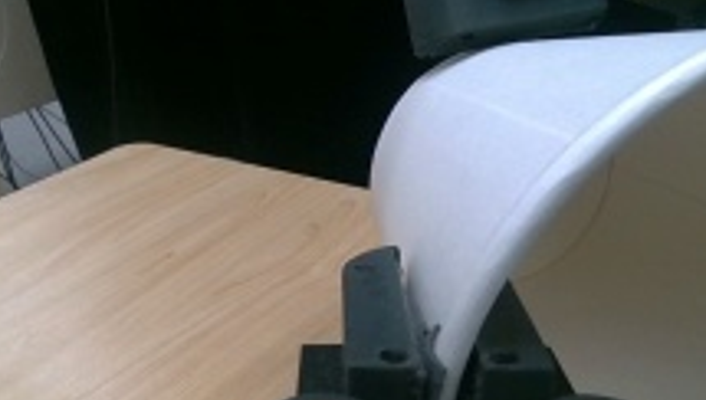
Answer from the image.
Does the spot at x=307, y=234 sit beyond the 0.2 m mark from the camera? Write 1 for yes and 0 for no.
1

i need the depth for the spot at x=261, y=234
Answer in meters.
The depth is 0.466 m.

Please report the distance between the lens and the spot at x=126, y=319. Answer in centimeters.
38.1 cm from the camera.

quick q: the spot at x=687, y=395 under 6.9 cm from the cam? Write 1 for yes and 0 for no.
0

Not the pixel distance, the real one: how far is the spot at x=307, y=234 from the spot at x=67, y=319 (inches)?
roughly 6.1 in

